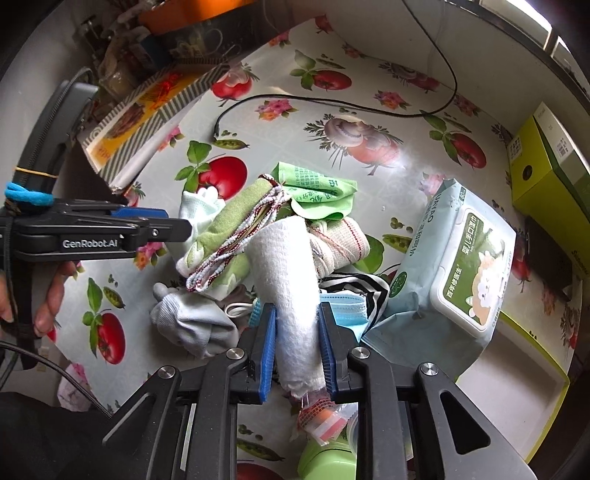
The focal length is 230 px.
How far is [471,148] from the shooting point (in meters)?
0.240

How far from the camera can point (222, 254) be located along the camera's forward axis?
0.167m

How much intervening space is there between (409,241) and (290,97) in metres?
0.267

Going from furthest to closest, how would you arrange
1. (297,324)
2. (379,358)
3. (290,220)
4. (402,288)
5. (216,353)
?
1. (216,353)
2. (402,288)
3. (290,220)
4. (297,324)
5. (379,358)

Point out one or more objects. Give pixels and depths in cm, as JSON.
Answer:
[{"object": "tomato-print tablecloth", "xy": [369, 207], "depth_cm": 22.2}, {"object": "rolled white towel", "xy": [291, 281], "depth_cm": 11.9}, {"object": "folded green cloth", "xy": [229, 229], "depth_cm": 17.4}]

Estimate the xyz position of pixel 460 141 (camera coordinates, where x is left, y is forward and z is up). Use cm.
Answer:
(-25.0, 24.5, 16.4)

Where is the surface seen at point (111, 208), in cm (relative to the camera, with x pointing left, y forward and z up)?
(16.6, 15.4, 3.9)

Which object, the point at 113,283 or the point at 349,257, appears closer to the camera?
the point at 349,257

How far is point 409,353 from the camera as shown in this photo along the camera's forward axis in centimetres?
14.7

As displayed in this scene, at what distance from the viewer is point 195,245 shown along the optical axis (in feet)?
0.564

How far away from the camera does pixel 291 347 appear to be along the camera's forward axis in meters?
0.109

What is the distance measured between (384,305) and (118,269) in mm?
312

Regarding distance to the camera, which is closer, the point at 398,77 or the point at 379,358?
the point at 379,358

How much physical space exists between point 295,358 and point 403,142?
28.0 cm

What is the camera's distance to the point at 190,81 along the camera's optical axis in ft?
1.146

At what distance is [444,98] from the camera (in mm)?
277

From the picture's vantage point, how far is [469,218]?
0.467 ft

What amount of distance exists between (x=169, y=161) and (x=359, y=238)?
0.278 metres
